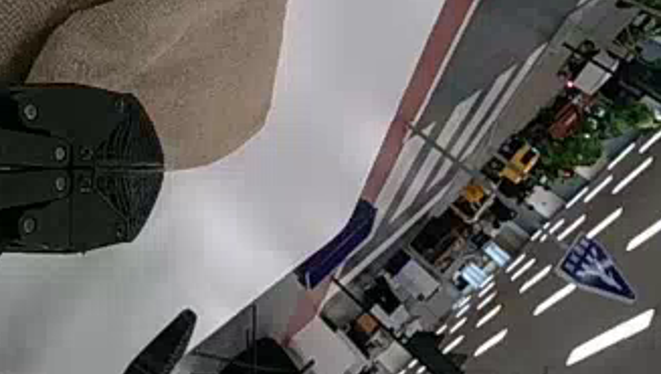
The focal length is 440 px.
The range from the camera to the point at 465,89 is 14.5 ft.
From the lens, the point at 474,294 is about 28.4 ft away.
The actual distance between the point at 465,89 and the point at 128,27 is close to 14.9 ft.
As the crow flies, the point at 471,362 to the point at 480,223 is 10.0 ft.
The point at 128,27 sits 0.7 ft from the camera.
The point at 480,223 lies at roughly 29.3 ft from the camera.
A straight line from the point at 569,178 to the point at 474,294 would be 11.2 ft long.
